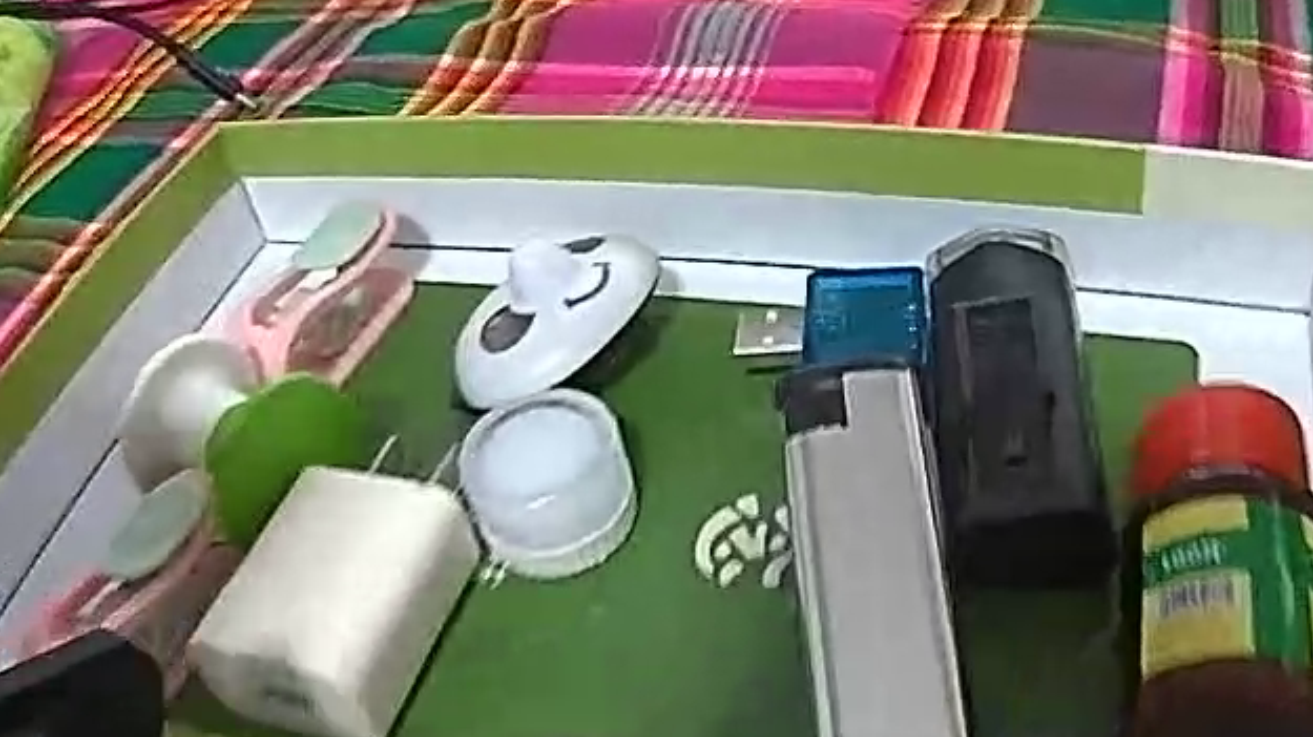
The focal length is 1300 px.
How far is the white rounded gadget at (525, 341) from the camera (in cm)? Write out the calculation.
Physical size ≈ 4.0 cm
Edges: (472, 405), (613, 236)
Size in the image = √((613 − 472)² + (405 − 236)²) = 220 px
Distance from the camera = focal length × physical size / size in the image = 1300 × 4.0 / 220 = 23.6 cm
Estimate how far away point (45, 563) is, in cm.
22.3
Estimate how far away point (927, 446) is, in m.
0.192
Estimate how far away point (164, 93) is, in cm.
36.0
